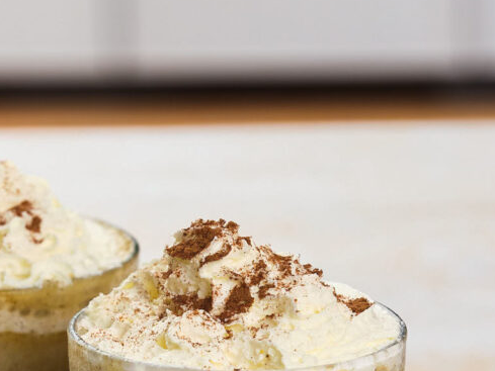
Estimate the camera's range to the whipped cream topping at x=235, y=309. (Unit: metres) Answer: 0.534
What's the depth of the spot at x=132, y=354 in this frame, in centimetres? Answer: 53.2
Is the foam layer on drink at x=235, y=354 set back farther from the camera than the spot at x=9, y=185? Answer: no
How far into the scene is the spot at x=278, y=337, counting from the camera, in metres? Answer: 0.526
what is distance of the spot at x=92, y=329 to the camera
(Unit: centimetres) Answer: 55.3
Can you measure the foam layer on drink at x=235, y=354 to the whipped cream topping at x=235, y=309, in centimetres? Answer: 1.4
